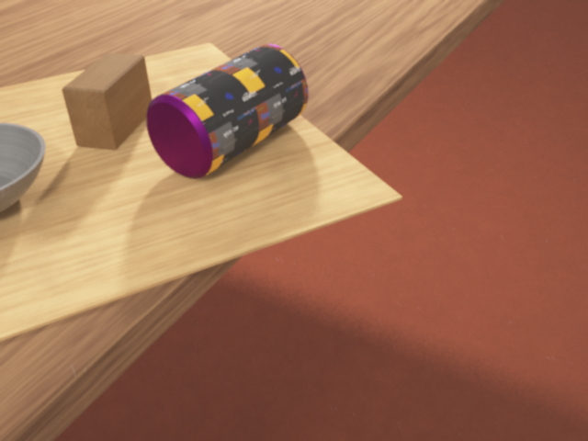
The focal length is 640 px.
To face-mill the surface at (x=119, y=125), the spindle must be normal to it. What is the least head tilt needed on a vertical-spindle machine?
approx. 90°
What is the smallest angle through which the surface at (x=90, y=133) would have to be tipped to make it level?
approx. 90°
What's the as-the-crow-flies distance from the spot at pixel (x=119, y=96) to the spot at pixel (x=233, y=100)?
approx. 4.3 inches
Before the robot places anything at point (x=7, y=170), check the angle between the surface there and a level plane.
approx. 35°
